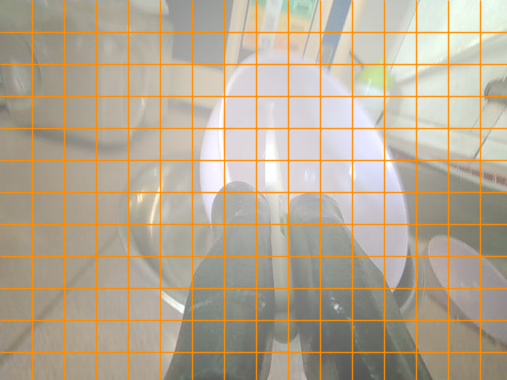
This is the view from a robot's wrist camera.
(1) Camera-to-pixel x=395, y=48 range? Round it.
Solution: I'd say 47 centimetres.
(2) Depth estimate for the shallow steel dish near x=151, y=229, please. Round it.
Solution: The depth is 19 centimetres.
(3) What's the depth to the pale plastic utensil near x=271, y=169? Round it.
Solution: 14 centimetres from the camera.
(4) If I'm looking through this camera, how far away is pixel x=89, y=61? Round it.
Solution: The depth is 24 centimetres.
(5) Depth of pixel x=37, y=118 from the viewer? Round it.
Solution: I'd say 26 centimetres.
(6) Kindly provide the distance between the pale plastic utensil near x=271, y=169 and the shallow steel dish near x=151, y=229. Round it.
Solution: Just about 9 centimetres.
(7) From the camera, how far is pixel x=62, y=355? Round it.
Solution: That's 13 centimetres.
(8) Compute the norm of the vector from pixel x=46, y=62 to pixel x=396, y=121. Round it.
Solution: Best guess: 47 centimetres.
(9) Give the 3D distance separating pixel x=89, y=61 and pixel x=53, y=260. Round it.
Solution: 15 centimetres or so.
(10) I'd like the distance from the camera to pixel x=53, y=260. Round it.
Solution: Approximately 17 centimetres.
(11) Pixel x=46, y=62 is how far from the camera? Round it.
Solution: I'd say 24 centimetres.
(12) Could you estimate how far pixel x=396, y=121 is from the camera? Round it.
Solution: Roughly 51 centimetres.
